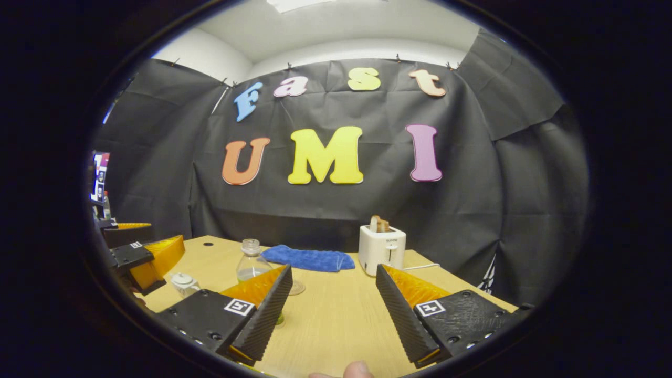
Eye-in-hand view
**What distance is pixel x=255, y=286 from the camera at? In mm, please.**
94

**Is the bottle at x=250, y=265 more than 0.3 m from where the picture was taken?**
no

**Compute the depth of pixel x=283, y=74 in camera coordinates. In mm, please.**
1001

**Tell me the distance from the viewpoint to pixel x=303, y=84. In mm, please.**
938

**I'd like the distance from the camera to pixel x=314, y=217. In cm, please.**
75.0

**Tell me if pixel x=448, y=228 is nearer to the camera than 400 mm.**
no

